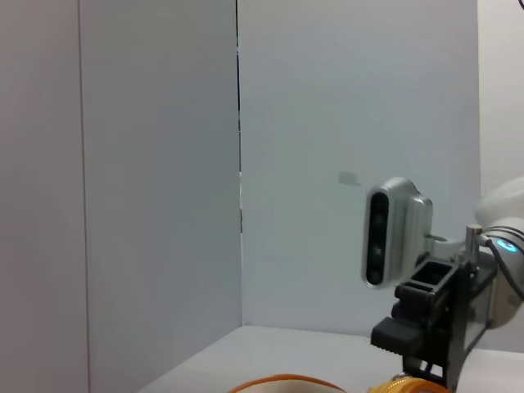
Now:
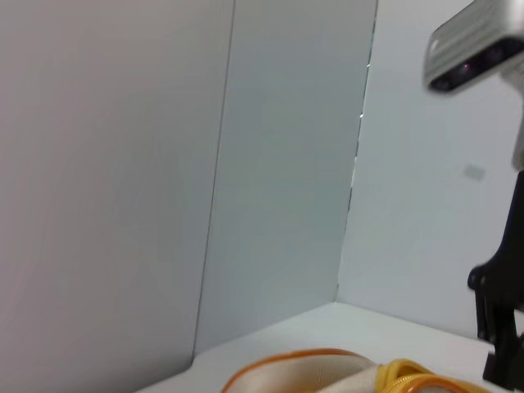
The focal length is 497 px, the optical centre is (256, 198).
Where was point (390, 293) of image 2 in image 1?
[292, 306]
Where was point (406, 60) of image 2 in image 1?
[271, 81]
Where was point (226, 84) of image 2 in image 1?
[82, 130]
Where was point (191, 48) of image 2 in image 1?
[35, 99]
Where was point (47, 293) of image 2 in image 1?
out of view
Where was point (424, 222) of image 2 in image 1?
[312, 232]
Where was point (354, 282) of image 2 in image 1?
[257, 302]
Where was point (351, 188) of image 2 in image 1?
[240, 210]
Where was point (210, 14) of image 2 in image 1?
[52, 61]
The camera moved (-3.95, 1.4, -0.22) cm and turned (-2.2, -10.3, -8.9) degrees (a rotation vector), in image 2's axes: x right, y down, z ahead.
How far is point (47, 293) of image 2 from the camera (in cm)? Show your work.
Match in image 1: out of view, so can't triangulate
Depth by eye: about 41.2 cm
